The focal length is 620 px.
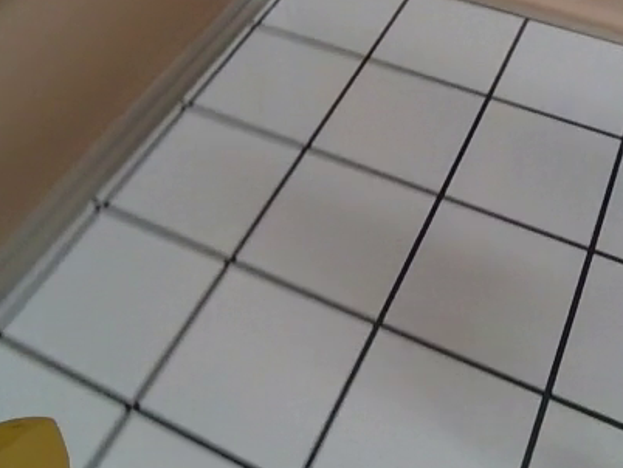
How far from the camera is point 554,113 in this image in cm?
42.9

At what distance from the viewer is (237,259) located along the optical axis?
1.258ft

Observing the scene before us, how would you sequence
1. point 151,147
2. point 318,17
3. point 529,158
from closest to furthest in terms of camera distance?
point 529,158 < point 151,147 < point 318,17

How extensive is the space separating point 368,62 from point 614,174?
20.0 centimetres

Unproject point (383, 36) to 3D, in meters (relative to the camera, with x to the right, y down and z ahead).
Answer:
(0.058, -0.159, 0.489)

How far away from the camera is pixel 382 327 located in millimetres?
350

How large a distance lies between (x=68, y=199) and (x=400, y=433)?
0.865 feet

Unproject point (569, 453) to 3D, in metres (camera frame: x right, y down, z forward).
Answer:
(0.132, 0.112, 0.304)

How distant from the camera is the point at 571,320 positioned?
0.343 m

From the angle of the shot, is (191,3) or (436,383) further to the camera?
(191,3)

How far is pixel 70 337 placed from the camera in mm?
364

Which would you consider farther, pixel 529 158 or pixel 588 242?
pixel 529 158

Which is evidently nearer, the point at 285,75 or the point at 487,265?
the point at 487,265

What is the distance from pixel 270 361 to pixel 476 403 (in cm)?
11.5

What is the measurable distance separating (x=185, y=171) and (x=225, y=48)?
0.125 metres

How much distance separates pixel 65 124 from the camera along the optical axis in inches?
17.72

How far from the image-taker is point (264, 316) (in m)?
0.361

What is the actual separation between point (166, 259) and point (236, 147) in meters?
0.096

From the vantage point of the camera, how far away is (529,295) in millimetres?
354

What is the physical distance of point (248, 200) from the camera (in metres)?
0.408

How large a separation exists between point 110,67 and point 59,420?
263mm

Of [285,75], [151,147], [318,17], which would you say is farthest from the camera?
[318,17]

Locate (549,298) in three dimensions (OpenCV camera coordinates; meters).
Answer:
(0.140, 0.038, 0.351)
